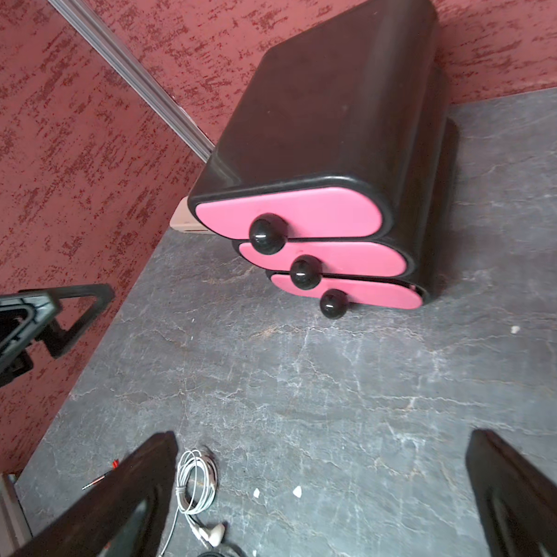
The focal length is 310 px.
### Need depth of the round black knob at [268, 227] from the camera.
23.5 centimetres.

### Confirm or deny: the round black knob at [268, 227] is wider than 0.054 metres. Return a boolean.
False

